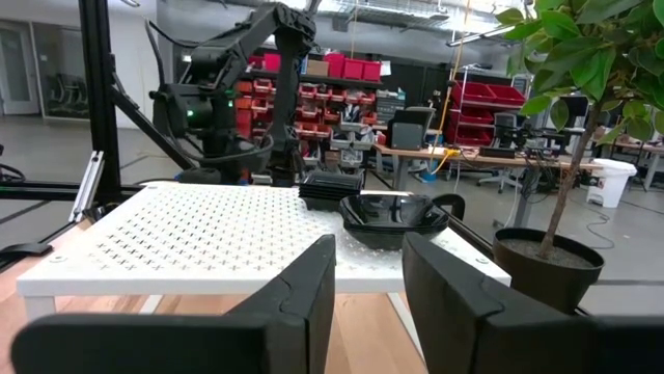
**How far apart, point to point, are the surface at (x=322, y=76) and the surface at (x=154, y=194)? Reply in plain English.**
Best guess: 1.83 metres.

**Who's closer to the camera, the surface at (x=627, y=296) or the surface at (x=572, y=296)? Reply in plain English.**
Looks like the surface at (x=572, y=296).

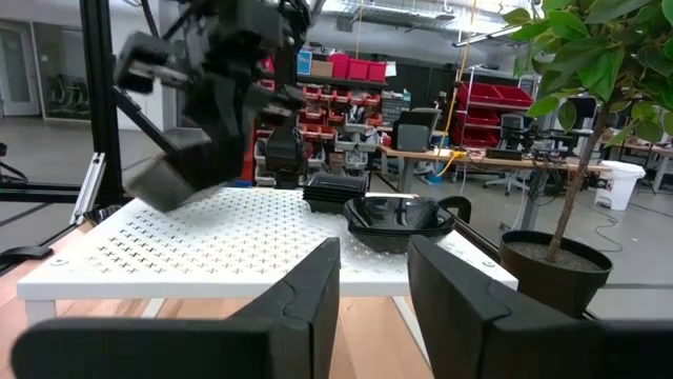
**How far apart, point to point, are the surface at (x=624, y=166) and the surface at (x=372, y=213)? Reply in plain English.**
Best guess: 4.18 metres.

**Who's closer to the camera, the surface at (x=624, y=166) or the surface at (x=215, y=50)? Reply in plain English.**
Looks like the surface at (x=215, y=50).

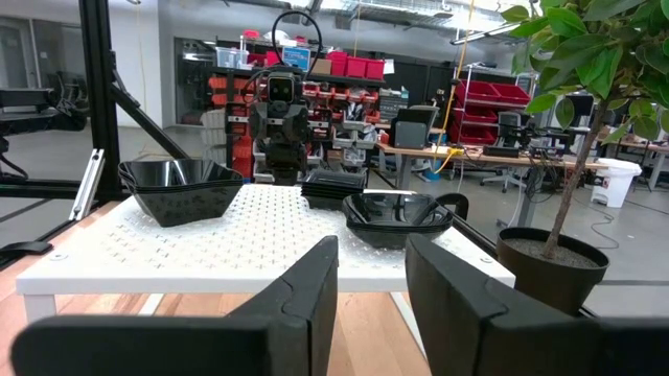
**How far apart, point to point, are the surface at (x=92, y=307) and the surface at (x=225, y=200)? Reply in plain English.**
Best guess: 0.22 metres.

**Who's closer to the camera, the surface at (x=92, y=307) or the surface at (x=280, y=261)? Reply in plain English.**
Looks like the surface at (x=280, y=261).

